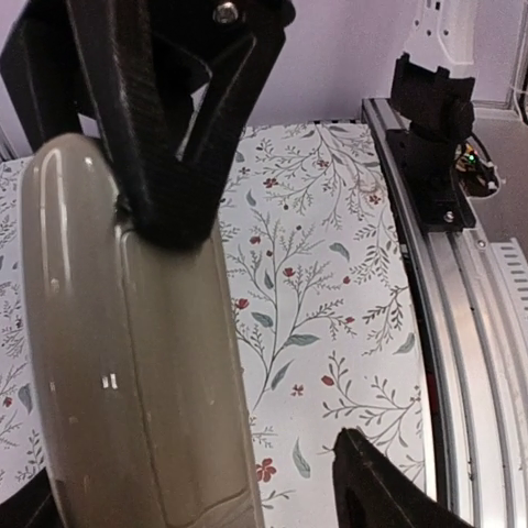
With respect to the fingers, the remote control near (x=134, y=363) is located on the left.
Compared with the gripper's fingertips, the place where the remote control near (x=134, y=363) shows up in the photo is higher.
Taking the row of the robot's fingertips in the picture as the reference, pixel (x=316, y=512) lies below it.
